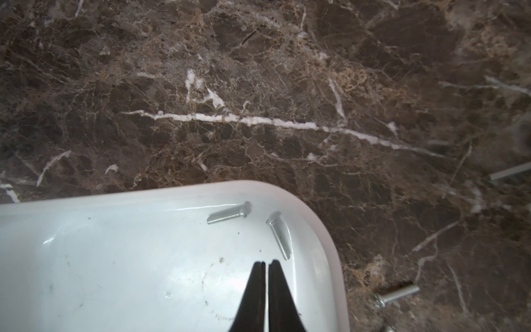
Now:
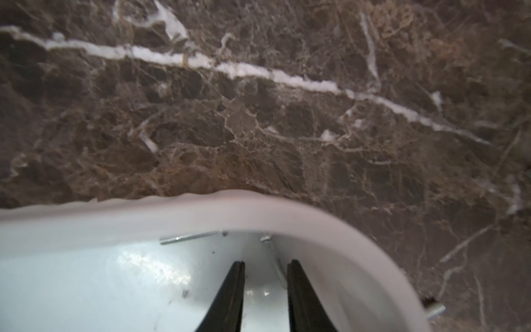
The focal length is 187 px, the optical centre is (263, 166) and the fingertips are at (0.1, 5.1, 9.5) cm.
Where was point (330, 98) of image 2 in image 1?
[311, 132]
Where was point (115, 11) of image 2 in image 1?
[188, 96]
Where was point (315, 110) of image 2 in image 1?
[302, 140]
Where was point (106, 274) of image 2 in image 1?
[177, 239]
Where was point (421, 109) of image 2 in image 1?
[380, 135]
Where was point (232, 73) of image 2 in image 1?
[249, 122]
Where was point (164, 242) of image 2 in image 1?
[210, 222]
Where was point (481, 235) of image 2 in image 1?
[448, 230]
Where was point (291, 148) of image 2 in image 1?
[287, 166]
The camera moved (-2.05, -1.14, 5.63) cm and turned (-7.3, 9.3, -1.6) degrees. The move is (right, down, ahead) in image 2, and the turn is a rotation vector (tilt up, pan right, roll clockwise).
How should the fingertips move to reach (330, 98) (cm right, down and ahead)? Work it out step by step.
In image 1: (311, 132)
Lens distortion: small
Without the rotation = (311, 132) rotated by (7.3, -9.3, 1.6) degrees = (282, 109)
Shift in x = 282 - 330 = -48 px
Pixels from centre = 282 - 263 = 19 px
Depth = (focal length · move right - pixels from centre · move ahead) / shift = (187 · (-2.05) - 19 · 5.63) / (-48) = (-383.35 - 106.97) / (-48) = -490.32 / (-48) = 10.2 cm
Right of the camera ≈ 3.7 cm
Down from the camera ≈ -3.5 cm
Offset = (right, down, depth) - fingertips = (3.7, -3.5, 10.2) - (0.1, 5.1, 9.5) = (3.6, -8.6, 0.7) cm
Between the fingers? no
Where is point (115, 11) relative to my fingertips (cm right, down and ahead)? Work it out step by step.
In image 1: (188, 96)
Lens distortion: small
Without the rotation = (188, 96) rotated by (7.3, -9.3, 1.6) degrees = (146, 57)
Shift in y = 57 - 11 = 46 px
Pixels from centre = 57 - 166 = -109 px
Depth = (focal length · move down - pixels from centre · move ahead) / shift = (187 · (-1.14) - (-109) · 5.63) / 46 = (-213.18 - (-613.67)) / 46 = 400.49 / 46 = 8.7 cm
Right of the camera ≈ -6.9 cm
Down from the camera ≈ -6.8 cm
Offset = (right, down, depth) - fingertips = (-6.9, -6.8, 8.7) - (0.1, 5.1, 9.5) = (-7.0, -11.9, -0.8) cm
Between the fingers? no
